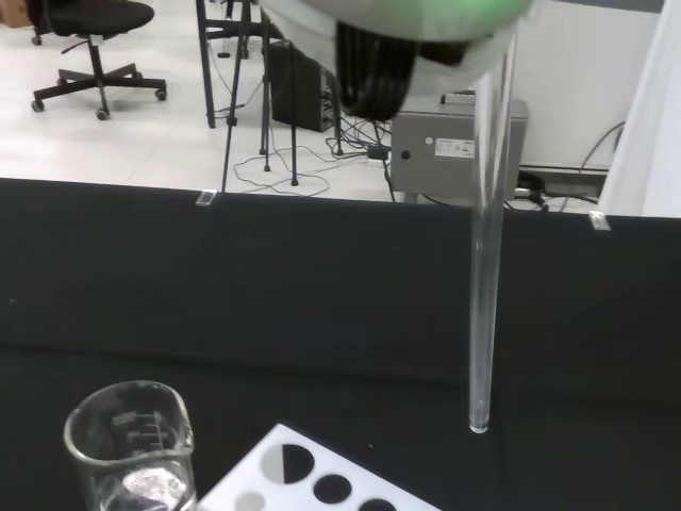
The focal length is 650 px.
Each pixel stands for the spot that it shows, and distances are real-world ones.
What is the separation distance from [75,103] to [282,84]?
1.164 meters

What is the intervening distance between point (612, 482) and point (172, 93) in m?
3.416

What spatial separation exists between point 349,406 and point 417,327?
0.414 feet

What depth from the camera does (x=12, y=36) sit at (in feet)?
14.683

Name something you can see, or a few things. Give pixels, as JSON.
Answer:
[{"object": "beaker", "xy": [132, 452]}, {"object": "glass rod", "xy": [484, 278]}]

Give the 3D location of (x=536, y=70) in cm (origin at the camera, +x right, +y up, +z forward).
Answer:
(69.2, 66.7, 234.7)

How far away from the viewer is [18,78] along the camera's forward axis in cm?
368.2

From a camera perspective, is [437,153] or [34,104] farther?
[34,104]

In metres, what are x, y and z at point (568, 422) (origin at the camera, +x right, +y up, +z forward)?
(0.180, -0.133, 0.524)

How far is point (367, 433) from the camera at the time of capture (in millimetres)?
507

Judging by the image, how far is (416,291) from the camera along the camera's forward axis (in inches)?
26.70

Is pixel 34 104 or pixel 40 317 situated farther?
pixel 34 104

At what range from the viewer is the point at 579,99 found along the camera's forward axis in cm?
238.9

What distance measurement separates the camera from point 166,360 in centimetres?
57.8

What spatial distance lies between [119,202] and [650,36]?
205.8cm

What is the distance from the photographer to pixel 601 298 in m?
0.674

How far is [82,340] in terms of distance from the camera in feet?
1.968

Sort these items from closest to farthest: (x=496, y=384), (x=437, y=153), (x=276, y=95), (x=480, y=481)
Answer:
(x=480, y=481) < (x=496, y=384) < (x=437, y=153) < (x=276, y=95)
